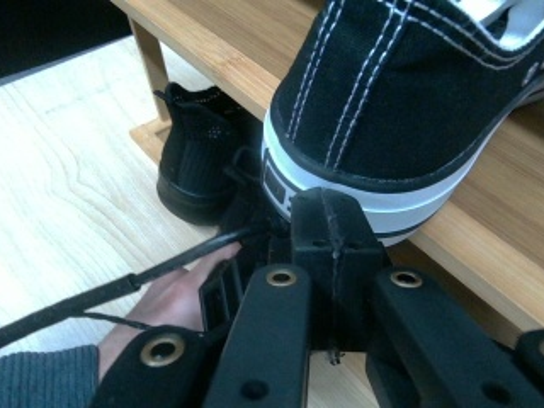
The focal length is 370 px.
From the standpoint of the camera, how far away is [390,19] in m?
0.10

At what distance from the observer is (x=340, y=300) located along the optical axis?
8.0 centimetres

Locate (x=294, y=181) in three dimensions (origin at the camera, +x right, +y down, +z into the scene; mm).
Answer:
(9, -9, 141)

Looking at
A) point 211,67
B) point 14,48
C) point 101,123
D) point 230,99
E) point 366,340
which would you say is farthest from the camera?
point 14,48

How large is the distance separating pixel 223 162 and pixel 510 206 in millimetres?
204

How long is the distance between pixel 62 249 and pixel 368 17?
1.088 feet

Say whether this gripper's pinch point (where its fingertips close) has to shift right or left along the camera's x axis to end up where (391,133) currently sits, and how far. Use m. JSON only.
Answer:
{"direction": "right", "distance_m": 0.024}

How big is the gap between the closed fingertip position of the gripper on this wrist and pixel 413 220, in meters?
0.04

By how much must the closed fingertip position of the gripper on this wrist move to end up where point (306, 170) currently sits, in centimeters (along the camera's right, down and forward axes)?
(0.0, -1.8, 2.2)

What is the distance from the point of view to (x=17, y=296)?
311 mm

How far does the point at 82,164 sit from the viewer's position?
393mm

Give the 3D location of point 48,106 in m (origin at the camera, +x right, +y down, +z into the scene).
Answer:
(-0.263, -0.115, 0.442)

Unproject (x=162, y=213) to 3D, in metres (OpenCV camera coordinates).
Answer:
(-0.105, 0.009, 0.360)

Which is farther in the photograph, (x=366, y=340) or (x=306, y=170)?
(x=306, y=170)

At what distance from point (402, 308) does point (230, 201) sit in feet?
0.87

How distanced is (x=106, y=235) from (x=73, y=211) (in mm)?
45

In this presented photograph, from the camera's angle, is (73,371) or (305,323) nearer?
(305,323)

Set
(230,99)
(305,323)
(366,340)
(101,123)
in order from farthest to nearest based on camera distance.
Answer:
(101,123) > (230,99) > (366,340) > (305,323)

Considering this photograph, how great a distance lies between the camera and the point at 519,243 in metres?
0.14

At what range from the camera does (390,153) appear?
0.12m

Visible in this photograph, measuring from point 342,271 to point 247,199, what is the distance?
0.524 feet

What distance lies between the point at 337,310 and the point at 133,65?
1.638 ft

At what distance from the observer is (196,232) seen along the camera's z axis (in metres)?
0.35

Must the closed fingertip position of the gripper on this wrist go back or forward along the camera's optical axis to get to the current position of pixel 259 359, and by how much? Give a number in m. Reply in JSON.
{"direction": "back", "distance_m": 0.058}

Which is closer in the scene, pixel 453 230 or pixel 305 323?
pixel 305 323

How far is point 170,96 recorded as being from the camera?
26.0 centimetres

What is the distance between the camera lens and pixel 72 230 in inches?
13.70
